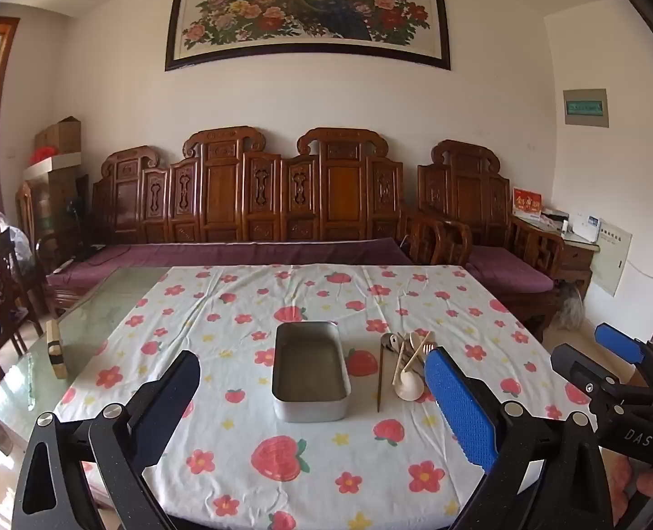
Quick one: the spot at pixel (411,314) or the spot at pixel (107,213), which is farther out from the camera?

spot at pixel (107,213)

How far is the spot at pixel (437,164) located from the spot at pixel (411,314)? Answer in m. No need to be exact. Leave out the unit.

1.2

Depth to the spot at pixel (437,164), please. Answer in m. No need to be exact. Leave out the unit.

1.5

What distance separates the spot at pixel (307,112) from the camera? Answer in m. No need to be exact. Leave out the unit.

1.4

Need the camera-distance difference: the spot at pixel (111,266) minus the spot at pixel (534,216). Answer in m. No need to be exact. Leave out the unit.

-0.4

